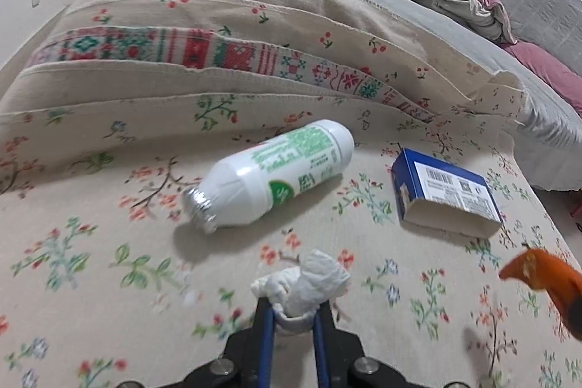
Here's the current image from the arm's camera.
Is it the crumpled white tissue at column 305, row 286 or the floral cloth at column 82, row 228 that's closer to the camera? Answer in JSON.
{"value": "crumpled white tissue"}

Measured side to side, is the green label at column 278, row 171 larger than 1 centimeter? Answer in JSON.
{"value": true}

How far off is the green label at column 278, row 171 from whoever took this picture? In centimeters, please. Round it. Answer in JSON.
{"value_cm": 16}

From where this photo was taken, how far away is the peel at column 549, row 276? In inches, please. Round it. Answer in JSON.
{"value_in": 5}

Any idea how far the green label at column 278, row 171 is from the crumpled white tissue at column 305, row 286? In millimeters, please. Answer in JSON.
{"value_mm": 72}

